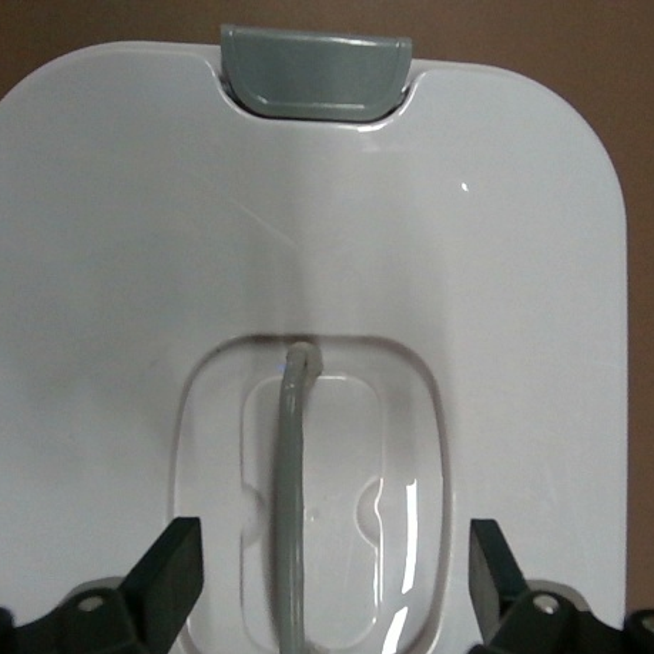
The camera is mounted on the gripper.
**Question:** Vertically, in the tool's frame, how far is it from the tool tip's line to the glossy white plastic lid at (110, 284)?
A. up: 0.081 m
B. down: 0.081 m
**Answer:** A.

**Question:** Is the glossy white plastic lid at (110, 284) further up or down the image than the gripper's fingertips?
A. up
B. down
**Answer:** A.

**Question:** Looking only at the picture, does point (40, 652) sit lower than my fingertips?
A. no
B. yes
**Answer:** B.

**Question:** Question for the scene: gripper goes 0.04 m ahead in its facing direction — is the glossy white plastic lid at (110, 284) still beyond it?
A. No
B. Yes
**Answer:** A.

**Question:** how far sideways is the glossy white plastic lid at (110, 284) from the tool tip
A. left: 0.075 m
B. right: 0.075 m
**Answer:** A.

